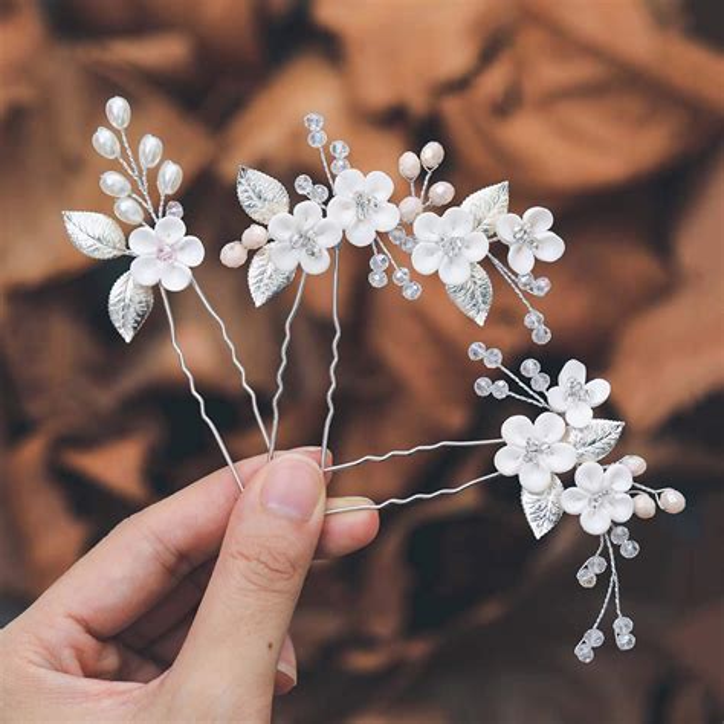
dist the white flower seen at (535, 451) to the ceramic flower seen at (362, 205)? Use a full sentence.
The direct distance between the white flower seen at (535, 451) and the ceramic flower seen at (362, 205) works out to 74 millimetres.
Depth to the leaf charm seen at (129, 306), please. Use a full sentence.
The leaf charm seen at (129, 306) is at a depth of 404 millimetres.
Work out whether the spot at pixel (646, 107) or the white flower seen at (535, 451) is the more distant one. Use a full sentence.
Between the spot at pixel (646, 107) and the white flower seen at (535, 451), the greater distance from the camera belongs to the spot at pixel (646, 107).
How far does the camera sit from the ceramic flower seen at (362, 205)? Use a full sentence.
The image puts the ceramic flower seen at (362, 205) at a depth of 401 millimetres.
depth of the spot at pixel (643, 57)
Use a full sentence.
The camera sees the spot at pixel (643, 57) at a depth of 532 millimetres.
Depth to the spot at pixel (681, 60), please. Use a full sentence.
The depth at the spot at pixel (681, 60) is 534 millimetres.
How distant is the leaf charm seen at (129, 306) from the spot at pixel (646, 107)? Use a full sentence.
From the spot at pixel (646, 107) to the leaf charm seen at (129, 306) it is 215 millimetres.
Depth estimate for the spot at pixel (235, 536), please. Use a full sentence.
The spot at pixel (235, 536) is at a depth of 388 millimetres.
